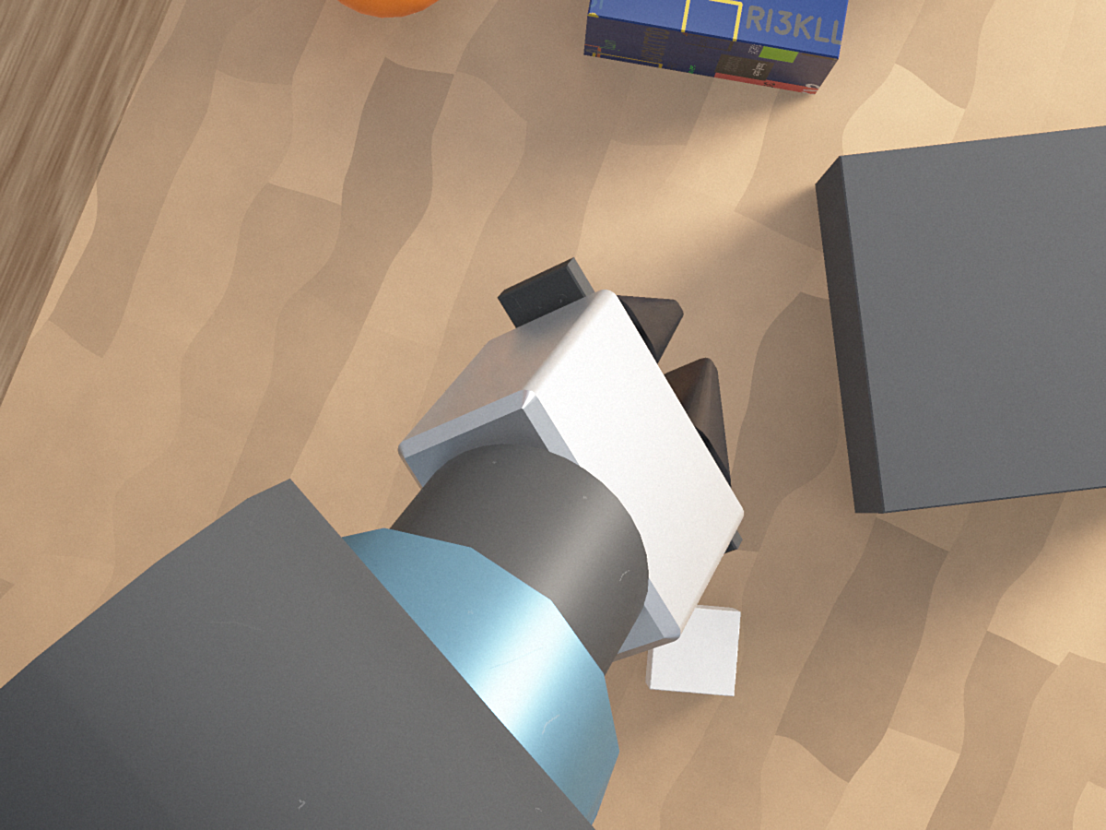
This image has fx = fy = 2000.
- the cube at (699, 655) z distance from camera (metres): 0.862
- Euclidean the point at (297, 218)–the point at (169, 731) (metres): 0.613
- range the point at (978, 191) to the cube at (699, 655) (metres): 0.229
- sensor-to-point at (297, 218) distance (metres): 0.906
